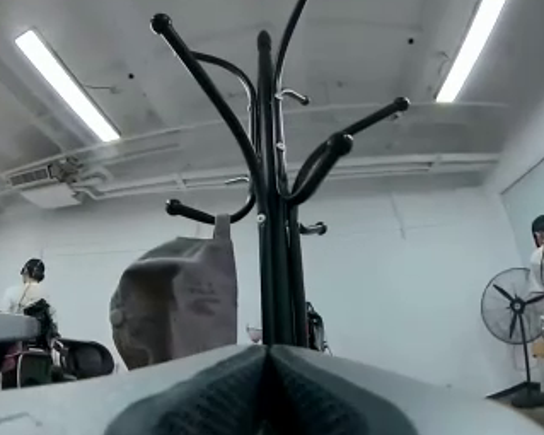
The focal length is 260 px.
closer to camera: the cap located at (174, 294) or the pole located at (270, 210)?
The cap
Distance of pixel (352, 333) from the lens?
2.50 m
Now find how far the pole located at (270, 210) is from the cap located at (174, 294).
0.14 m
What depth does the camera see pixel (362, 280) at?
2.71 m
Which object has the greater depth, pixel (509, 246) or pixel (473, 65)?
Pixel (509, 246)
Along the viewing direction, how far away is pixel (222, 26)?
2.22 m
